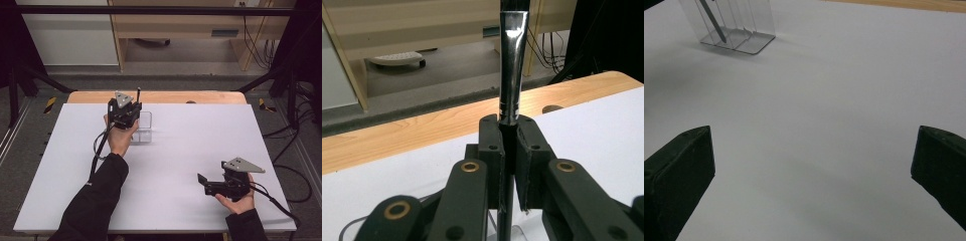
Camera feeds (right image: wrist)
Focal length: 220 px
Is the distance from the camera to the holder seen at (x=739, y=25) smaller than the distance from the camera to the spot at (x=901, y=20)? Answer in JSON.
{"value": true}
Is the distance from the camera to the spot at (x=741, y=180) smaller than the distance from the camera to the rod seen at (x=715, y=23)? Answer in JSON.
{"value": true}
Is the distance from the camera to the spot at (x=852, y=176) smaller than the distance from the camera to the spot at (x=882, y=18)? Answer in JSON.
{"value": true}
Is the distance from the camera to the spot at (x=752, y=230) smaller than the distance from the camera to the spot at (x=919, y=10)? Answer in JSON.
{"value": true}
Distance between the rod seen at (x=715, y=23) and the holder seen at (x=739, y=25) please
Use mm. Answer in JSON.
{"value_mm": 49}
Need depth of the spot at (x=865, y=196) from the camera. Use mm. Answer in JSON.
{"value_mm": 172}
